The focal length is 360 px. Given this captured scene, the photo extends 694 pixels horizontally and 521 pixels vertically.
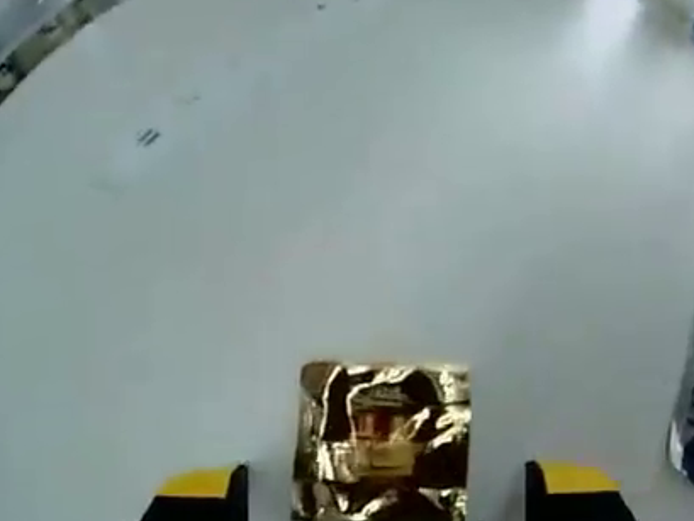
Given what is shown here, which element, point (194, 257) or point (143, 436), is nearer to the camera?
point (143, 436)

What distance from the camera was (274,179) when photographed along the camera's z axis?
0.177 m

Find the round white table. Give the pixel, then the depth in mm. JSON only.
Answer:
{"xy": [304, 153], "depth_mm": 184}

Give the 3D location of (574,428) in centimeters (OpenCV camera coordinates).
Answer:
(9.1, 6.4, 11.1)

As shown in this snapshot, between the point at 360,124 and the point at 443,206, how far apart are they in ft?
0.229

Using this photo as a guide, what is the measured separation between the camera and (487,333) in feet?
0.436

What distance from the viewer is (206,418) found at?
0.125 meters

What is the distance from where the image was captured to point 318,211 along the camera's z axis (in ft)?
0.542

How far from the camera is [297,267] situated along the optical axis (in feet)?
0.500

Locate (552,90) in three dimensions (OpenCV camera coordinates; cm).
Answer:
(14.3, -12.9, 20.9)

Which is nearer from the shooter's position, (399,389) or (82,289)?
(399,389)

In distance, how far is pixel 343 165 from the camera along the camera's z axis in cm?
17.8

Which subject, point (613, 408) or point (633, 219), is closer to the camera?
point (613, 408)

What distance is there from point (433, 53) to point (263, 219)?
0.180 meters

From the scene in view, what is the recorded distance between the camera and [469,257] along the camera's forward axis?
0.490ft

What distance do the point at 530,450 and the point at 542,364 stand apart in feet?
0.116

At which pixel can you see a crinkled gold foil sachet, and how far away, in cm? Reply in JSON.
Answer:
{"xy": [384, 443], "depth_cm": 11.7}

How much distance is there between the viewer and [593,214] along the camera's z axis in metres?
0.157

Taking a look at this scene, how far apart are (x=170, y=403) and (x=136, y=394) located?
2.0 centimetres
